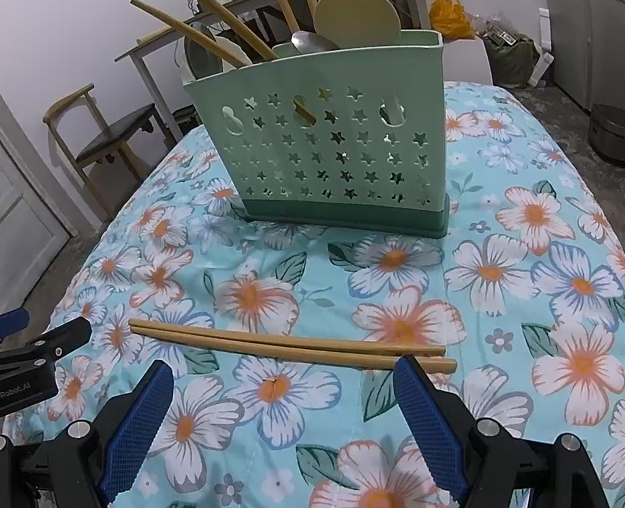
Point x=431, y=88 has a depth from the camera of 15.9 cm.
Measured in 3D, the distance from point x=391, y=354 to point x=327, y=365 is 3.8 cm.
Between point x=339, y=271 and point x=190, y=476, the lens is nearest to point x=190, y=476.
The z-distance from the camera to point x=41, y=170 is 118.0 cm.
Point x=327, y=365 is at a depth of 18.2 cm.
Point x=391, y=354 appears at a camera distance of 17.8 cm.
